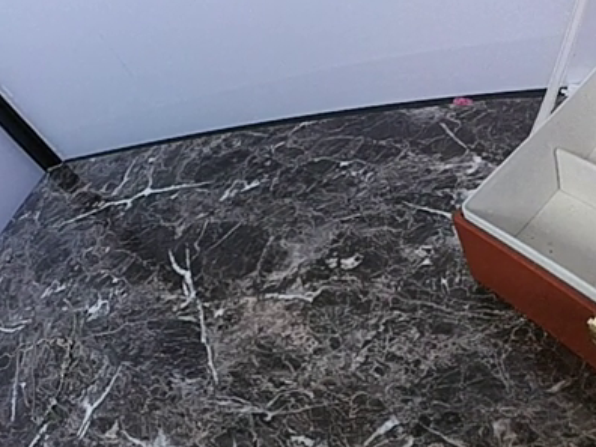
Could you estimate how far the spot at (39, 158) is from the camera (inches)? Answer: 33.3 in
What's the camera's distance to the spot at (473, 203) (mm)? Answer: 267 mm
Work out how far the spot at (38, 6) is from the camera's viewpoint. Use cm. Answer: 56.3 cm
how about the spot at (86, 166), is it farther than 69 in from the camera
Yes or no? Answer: no
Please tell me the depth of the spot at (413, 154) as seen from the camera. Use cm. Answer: 40.8 cm
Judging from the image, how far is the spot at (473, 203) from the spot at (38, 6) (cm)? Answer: 58.2 cm
